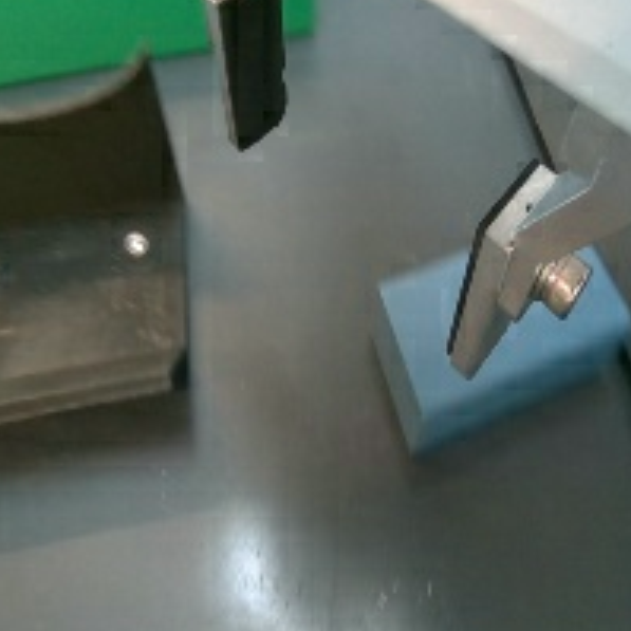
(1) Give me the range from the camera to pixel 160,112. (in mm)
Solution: 232 mm.
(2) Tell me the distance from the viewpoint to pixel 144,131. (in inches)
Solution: 9.3 in.
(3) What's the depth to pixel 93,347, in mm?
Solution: 231 mm.
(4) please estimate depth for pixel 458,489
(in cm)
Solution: 20.9 cm.
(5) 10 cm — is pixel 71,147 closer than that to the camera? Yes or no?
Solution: No.
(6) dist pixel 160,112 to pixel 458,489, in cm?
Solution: 18.6 cm.
